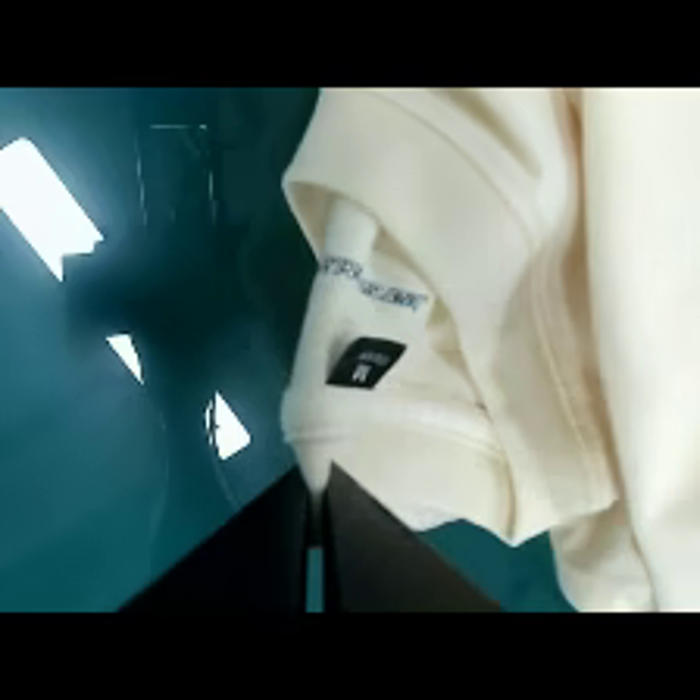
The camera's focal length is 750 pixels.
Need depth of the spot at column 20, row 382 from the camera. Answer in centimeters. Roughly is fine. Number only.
20

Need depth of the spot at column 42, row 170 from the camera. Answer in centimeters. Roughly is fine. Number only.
18

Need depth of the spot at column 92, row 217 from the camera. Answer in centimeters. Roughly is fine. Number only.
19

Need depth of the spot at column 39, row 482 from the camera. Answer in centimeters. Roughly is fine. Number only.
21

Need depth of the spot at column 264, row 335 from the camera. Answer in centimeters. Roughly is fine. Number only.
21

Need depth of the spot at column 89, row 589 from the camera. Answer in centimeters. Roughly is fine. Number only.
22

